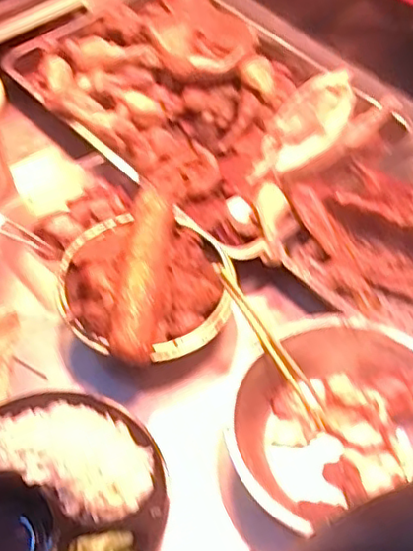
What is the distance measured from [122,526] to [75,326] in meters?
0.21

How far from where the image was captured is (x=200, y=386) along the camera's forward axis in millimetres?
636

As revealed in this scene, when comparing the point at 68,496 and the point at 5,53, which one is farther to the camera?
the point at 5,53

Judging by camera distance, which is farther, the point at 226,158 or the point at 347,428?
the point at 226,158

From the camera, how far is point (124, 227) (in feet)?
2.37

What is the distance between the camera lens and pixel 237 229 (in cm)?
73.4

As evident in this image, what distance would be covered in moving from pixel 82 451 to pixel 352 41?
75.6 centimetres

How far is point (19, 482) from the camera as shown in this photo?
1.820 feet

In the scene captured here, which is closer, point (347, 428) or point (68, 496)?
point (68, 496)

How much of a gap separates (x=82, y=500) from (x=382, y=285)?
398 mm

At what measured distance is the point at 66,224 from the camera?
765 millimetres

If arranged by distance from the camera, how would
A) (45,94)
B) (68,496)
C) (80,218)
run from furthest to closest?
(45,94) > (80,218) > (68,496)

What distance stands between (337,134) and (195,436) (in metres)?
0.40

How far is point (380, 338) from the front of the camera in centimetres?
62.0

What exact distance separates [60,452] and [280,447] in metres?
0.22

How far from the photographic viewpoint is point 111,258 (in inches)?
26.71

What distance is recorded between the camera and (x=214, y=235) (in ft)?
2.40

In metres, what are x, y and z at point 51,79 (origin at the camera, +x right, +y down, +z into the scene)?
(-0.214, -0.266, 0.904)

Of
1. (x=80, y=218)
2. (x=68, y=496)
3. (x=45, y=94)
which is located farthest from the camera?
(x=45, y=94)

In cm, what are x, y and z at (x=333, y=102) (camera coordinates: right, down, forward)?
(15.7, -21.0, 80.8)

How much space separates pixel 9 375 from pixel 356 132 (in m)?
0.50

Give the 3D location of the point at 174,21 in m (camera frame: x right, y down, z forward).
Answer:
(-0.046, -0.357, 0.947)

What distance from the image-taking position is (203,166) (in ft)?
2.70
